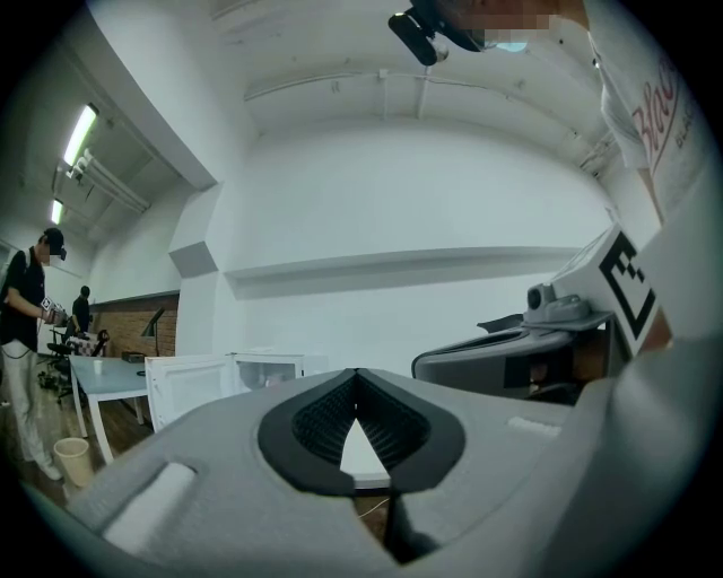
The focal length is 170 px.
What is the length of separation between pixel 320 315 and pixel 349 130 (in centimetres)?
163.6

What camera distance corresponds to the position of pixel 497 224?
899 mm

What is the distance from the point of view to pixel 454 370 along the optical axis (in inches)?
3.58

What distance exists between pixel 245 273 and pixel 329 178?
2.795ft

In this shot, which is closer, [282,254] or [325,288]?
[282,254]

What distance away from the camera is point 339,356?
35.83 inches

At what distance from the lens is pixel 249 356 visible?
597 millimetres

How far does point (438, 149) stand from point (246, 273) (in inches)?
68.96

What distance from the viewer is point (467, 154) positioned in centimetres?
109.9

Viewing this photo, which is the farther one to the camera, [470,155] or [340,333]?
[470,155]

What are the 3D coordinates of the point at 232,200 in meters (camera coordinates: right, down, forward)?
(-0.938, -0.638, 1.007)

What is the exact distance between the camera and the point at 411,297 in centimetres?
96.4

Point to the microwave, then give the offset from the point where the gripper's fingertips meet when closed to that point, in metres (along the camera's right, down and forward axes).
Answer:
(225, 382), offset (-0.548, 0.334, 0.419)

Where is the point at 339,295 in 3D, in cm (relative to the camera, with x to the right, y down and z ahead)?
(-11.7, 5.2, 99.7)

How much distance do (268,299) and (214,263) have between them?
1.374ft

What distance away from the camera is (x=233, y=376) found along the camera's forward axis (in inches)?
22.64

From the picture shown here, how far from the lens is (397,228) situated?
91.0cm
